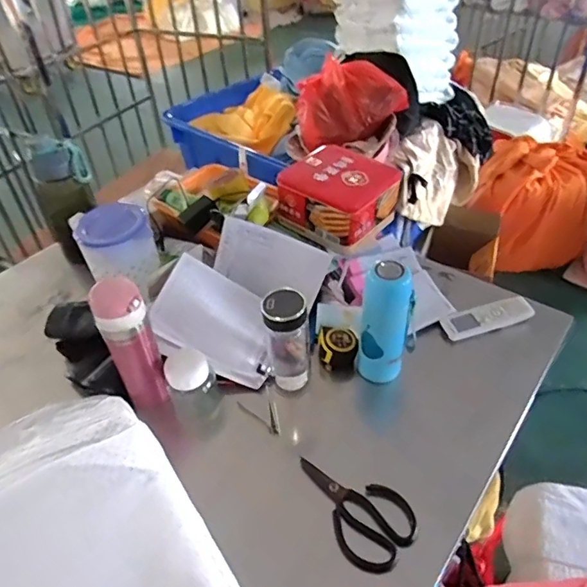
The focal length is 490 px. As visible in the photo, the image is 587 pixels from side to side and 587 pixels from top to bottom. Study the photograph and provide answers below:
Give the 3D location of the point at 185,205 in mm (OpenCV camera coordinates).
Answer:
(-226, -183, 1020)

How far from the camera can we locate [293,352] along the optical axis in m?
0.716

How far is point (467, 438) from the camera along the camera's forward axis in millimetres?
800

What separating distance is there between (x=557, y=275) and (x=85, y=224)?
1.873m

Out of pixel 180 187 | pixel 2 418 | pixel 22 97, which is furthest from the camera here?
pixel 22 97

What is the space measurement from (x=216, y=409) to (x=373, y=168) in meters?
0.547

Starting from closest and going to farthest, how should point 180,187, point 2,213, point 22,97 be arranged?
point 180,187, point 22,97, point 2,213

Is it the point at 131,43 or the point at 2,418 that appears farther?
the point at 131,43

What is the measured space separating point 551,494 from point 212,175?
3.283 feet

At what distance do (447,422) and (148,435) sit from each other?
494 millimetres

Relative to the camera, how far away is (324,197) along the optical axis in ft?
2.919

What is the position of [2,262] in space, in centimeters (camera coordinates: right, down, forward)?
(-123.3, -12.9, 207.1)

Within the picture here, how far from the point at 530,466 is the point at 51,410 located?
129.9 cm

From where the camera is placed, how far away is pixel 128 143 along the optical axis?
8.459 ft

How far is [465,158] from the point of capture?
1.494m

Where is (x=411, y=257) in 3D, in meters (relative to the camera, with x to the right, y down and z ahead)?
(0.233, -0.071, 0.966)

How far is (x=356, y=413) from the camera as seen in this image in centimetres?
83.1

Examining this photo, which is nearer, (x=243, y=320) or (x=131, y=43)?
(x=243, y=320)

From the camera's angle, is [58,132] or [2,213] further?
[2,213]

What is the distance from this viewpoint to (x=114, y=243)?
0.827 m

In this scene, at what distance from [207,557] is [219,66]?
2309mm

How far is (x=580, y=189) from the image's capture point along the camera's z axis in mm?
1863

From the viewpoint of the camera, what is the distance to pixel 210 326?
0.813m
